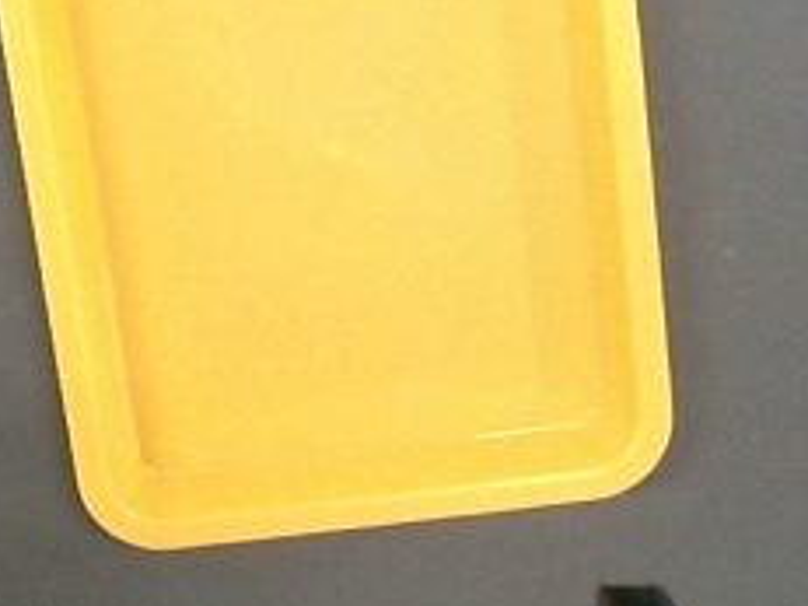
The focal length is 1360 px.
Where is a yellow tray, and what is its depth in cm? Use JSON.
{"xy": [341, 138], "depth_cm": 60.0}
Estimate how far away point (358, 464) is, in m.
0.623
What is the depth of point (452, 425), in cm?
62.2
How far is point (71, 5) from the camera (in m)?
0.595
